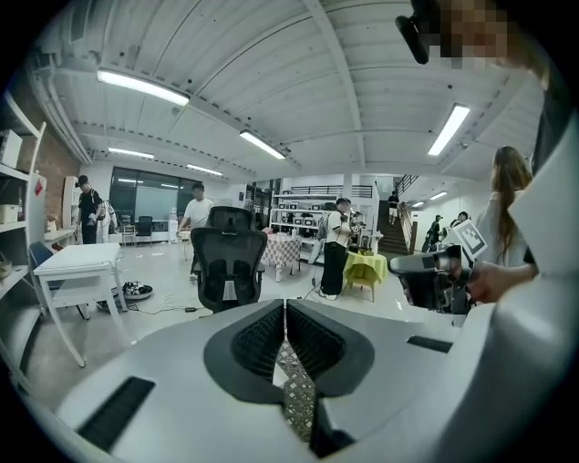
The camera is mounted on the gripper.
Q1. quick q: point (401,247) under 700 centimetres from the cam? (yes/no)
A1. yes

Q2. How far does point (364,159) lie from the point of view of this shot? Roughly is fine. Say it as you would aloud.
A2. two hundred seventy-nine centimetres

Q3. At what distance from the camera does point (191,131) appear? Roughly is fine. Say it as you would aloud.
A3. two hundred seventeen centimetres

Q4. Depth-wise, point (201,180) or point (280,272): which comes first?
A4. point (280,272)

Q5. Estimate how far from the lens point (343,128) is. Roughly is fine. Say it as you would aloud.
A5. two hundred eight centimetres

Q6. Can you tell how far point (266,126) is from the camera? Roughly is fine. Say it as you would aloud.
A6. two hundred twenty-four centimetres

